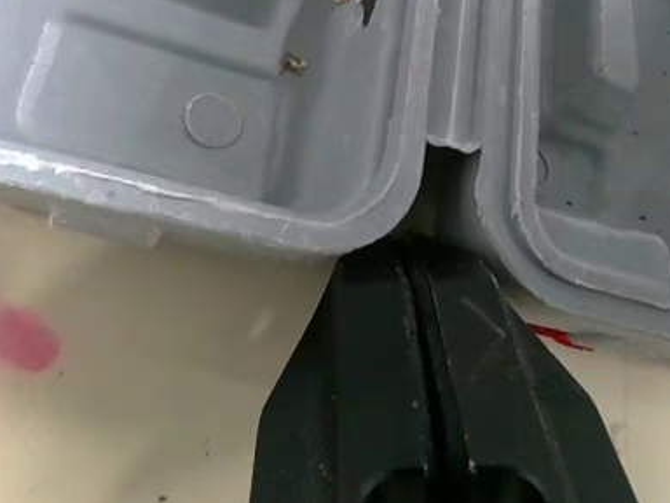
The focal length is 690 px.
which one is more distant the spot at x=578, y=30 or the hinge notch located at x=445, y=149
The spot at x=578, y=30
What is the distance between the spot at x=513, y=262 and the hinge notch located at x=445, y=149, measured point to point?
1.6 cm
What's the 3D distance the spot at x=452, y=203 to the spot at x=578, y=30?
4.8 cm
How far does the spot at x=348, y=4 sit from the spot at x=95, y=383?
6.3 cm
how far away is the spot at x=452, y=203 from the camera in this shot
8.3 cm
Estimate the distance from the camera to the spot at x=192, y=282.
9.5 cm
